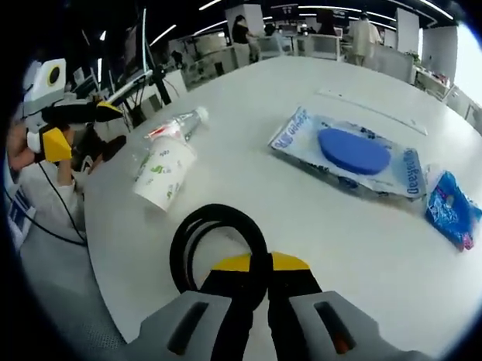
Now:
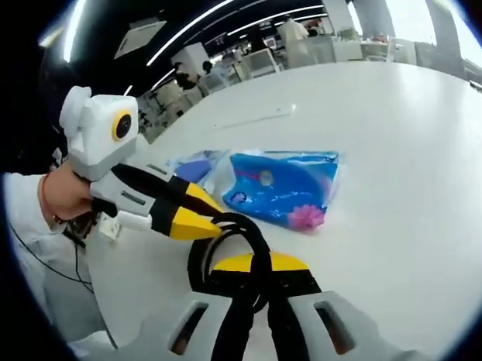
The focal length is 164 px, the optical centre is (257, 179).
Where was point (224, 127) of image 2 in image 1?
[358, 105]
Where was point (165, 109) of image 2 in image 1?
[202, 57]
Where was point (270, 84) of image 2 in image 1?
[373, 79]
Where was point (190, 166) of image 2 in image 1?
[355, 139]
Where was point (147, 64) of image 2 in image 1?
[200, 9]
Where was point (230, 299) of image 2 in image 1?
on the gripper
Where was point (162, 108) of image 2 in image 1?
[199, 55]
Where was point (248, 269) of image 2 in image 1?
on the gripper
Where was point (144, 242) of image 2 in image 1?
[290, 246]
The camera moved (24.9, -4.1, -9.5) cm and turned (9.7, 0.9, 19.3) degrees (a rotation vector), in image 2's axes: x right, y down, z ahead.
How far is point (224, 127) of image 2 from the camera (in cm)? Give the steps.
Same point in image 1: (358, 105)
Lens distortion: too large to triangulate
Depth ≈ 41.5 cm
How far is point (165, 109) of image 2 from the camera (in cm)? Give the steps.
Same point in image 1: (202, 57)
Lens distortion: too large to triangulate
Depth ≈ 422.3 cm
